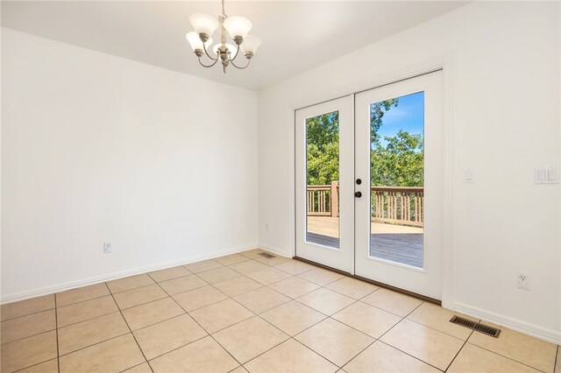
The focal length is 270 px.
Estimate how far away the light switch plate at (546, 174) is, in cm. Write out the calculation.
Edge pixels: (534, 175), (559, 175)
True span ≈ 18.1 cm
Span in the image = 559 − 534 = 25 px
Depth = focal length × true span ÷ span in the image = 270 × 18.1 ÷ 25 = 195.5 cm
